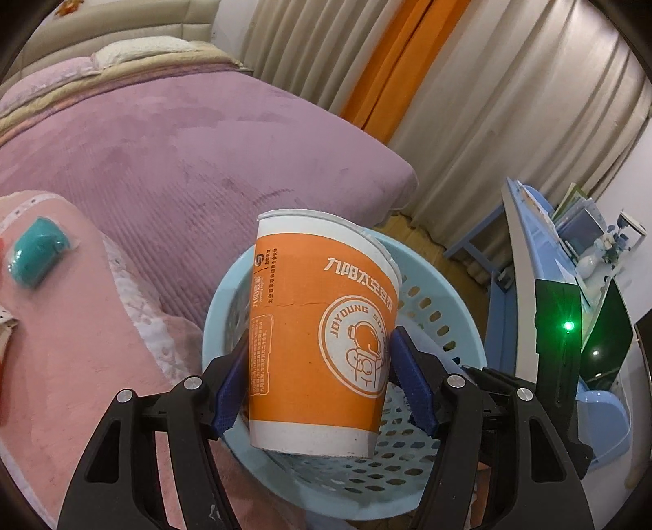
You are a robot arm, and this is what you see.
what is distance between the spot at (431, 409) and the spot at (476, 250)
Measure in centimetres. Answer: 175.5 centimetres.
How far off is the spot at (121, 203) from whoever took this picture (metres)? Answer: 0.349 metres.
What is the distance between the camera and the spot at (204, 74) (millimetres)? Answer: 989 millimetres.
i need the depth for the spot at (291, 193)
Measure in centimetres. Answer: 54.0 centimetres.
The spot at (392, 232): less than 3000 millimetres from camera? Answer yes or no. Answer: Yes.
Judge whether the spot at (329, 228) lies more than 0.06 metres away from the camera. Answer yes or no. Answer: Yes.
